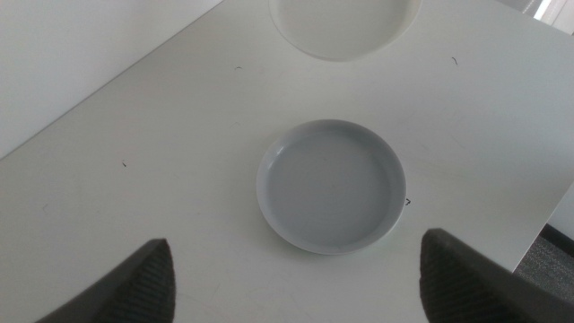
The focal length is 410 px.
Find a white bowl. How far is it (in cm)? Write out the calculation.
Pixel: (345, 28)
Edge pixels: (279, 30), (404, 30)
Apparent span = 404 - 279 = 125 px
Real span ~ 15.8 cm
Depth = focal length * real span / apparent span = 410 * 15.8 / 125 = 51.8 cm
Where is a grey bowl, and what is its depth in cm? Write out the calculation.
Pixel: (331, 185)
Edge pixels: (271, 227), (390, 147)
Apparent span = sqrt((390 - 271)**2 + (227 - 147)**2) = 143 px
Real span ~ 18.0 cm
Depth = focal length * real span / apparent span = 410 * 18.0 / 143 = 51.6 cm
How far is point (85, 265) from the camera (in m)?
0.491
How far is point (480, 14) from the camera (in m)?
0.677
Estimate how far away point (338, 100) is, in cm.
61.5
